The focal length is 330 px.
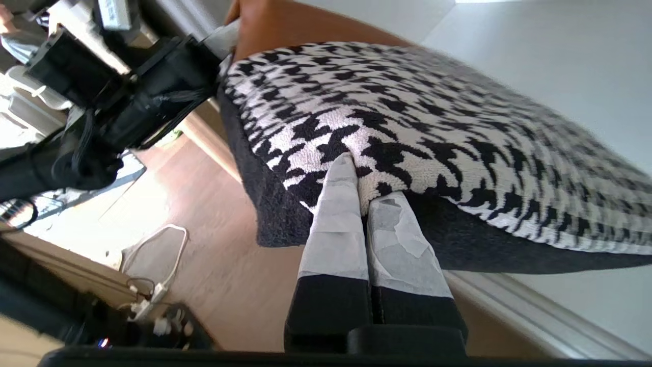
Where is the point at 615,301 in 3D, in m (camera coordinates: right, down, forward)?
(0.645, 0.263, 0.723)

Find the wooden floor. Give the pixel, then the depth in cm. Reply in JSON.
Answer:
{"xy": [217, 272], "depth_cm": 147.7}

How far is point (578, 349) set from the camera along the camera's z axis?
711mm

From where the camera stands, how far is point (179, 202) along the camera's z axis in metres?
1.950

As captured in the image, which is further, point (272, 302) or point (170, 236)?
point (170, 236)

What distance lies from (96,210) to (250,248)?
5.510 feet

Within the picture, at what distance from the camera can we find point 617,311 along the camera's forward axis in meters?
0.712

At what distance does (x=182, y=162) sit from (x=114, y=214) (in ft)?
2.008

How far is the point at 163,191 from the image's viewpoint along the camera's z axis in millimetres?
2107

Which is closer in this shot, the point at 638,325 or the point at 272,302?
the point at 638,325

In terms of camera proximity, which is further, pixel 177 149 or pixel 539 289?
pixel 177 149

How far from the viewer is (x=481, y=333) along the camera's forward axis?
846 mm

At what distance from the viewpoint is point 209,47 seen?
343 mm

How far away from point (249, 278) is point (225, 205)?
0.488 meters

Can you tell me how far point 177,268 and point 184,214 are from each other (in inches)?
13.19

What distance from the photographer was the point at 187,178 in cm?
205.2

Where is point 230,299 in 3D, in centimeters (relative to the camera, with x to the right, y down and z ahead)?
(-39.8, 48.2, 136.0)

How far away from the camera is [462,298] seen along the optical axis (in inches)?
35.76
